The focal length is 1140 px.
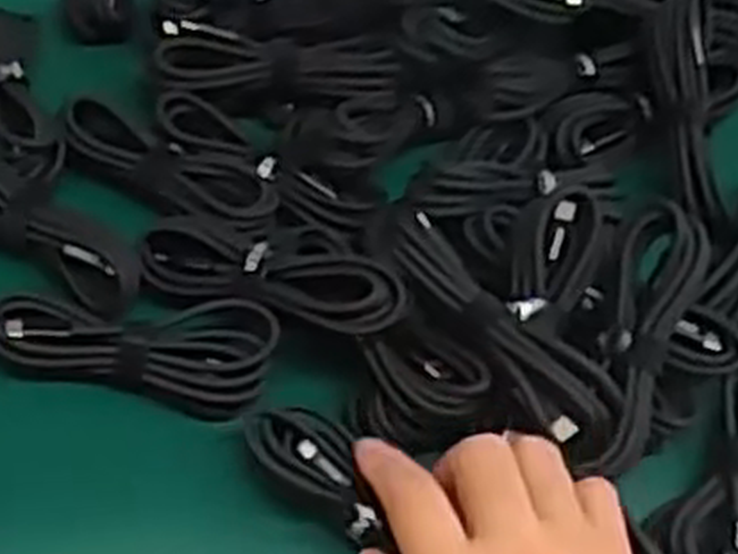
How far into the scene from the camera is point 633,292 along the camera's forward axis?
48.1cm

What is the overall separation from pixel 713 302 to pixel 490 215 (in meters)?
0.100

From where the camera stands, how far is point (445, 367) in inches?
17.73

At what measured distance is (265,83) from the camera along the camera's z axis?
53.4 cm

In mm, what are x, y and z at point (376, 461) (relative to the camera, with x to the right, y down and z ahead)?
(2, 66, 416)

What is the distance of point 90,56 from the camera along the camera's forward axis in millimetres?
576

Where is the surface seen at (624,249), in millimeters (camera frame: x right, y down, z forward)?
(94, -8, 484)

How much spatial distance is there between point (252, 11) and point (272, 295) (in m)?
0.162

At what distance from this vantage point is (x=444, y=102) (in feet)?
1.833

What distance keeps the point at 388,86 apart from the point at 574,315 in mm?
139

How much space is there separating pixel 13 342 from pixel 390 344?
0.480 ft

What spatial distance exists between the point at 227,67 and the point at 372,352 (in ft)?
0.532

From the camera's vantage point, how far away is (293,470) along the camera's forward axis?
43.3 cm

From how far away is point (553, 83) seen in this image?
0.571m

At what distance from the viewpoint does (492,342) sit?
0.444m

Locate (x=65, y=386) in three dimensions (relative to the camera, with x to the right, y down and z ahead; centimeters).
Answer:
(-12.2, 4.4, 44.9)

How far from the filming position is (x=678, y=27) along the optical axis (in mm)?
586
